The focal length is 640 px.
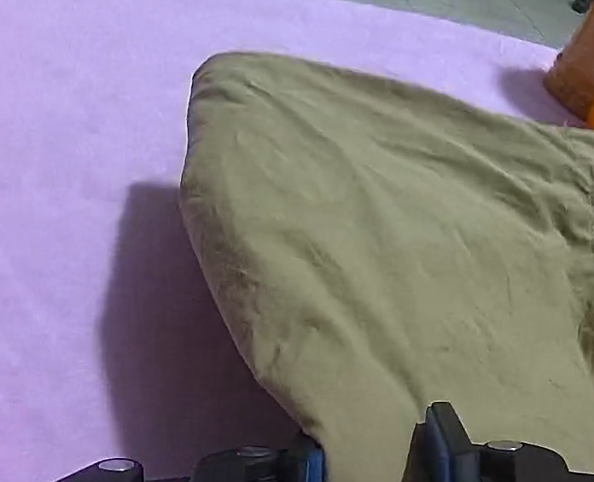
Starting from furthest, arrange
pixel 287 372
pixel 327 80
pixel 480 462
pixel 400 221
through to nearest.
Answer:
pixel 327 80 > pixel 400 221 > pixel 287 372 > pixel 480 462

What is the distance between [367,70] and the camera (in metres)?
0.418

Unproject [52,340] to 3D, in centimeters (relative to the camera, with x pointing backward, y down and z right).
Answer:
(-22.2, 3.6, -9.2)

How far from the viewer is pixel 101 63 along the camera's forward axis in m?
0.350

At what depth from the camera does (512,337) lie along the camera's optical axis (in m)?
0.180

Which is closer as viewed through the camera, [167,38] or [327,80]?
[327,80]

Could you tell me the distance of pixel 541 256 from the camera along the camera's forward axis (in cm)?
20.6

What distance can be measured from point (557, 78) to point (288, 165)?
14.71 inches

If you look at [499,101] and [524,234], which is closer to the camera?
[524,234]

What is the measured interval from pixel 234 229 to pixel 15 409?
0.106m

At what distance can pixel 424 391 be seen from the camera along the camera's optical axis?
0.507ft

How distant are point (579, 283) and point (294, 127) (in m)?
0.116

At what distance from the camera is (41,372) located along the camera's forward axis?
21.1 centimetres

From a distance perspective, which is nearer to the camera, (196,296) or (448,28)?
(196,296)

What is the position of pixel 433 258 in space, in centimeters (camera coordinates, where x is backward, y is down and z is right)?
(-18.5, 0.5, 4.0)

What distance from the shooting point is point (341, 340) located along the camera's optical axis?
0.499 feet

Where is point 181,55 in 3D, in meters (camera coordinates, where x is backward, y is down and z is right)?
(-0.374, -0.113, -0.073)

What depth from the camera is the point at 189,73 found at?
36.2 cm

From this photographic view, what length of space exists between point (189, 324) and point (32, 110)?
153 millimetres

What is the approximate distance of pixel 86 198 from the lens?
0.904ft

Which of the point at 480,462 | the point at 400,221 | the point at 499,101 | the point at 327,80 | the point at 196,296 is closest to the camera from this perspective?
the point at 480,462

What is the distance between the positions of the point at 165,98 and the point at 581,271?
234mm

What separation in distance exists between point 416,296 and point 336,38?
12.19 inches
